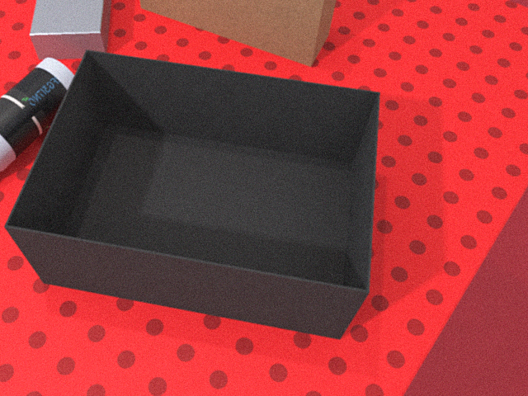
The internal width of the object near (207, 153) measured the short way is 6.6 in.
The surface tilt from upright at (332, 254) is 90 deg.
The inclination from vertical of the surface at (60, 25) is 90 deg.
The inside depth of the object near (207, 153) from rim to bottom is 3.7 in.
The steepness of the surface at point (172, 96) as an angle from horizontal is 90 deg.
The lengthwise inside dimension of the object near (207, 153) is 9.3 in.
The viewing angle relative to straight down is 32 deg.
